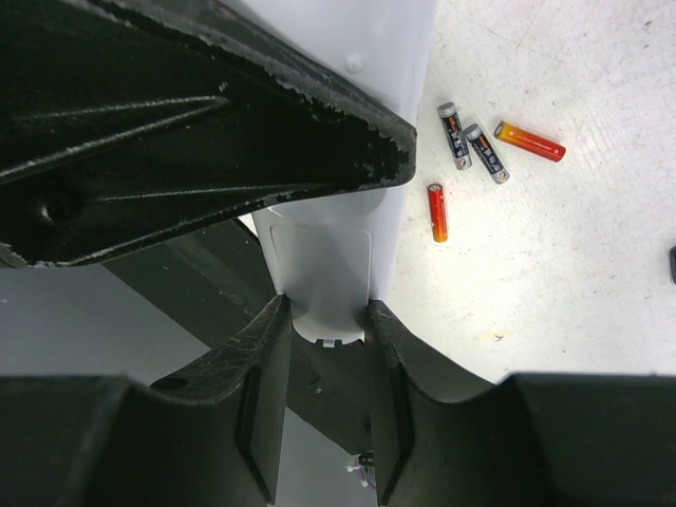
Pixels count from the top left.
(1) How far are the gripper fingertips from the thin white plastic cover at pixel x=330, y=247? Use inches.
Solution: 1.4 inches
